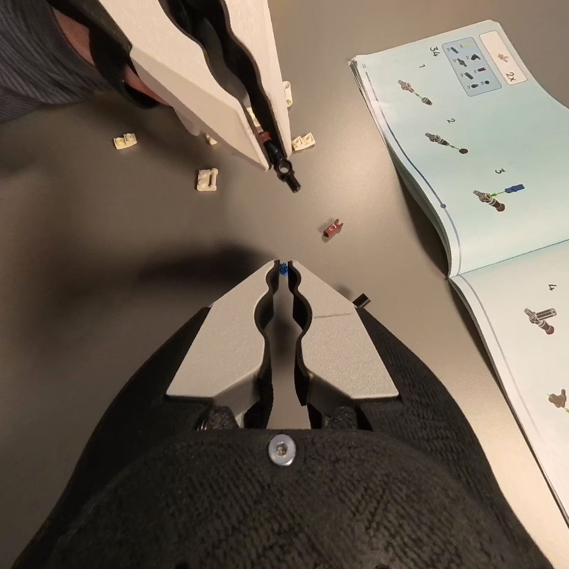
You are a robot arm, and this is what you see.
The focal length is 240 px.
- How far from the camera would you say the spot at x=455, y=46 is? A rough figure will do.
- about 19 cm
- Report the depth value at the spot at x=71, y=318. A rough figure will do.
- about 16 cm
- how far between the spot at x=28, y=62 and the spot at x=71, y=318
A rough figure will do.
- about 17 cm
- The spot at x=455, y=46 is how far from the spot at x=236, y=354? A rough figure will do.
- about 29 cm
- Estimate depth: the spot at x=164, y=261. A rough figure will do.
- about 17 cm
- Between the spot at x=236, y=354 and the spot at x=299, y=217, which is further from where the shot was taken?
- the spot at x=299, y=217
